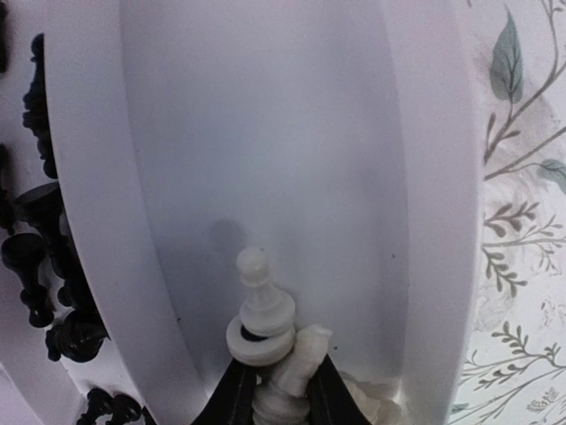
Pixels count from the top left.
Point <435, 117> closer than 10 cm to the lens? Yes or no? yes
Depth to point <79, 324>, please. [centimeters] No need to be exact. ~9 cm
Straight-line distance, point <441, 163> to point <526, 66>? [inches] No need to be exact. ~2 in
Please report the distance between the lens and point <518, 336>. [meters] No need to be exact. ~0.09 m
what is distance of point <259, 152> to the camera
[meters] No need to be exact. ~0.08 m
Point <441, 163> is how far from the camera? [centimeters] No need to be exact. ~8 cm
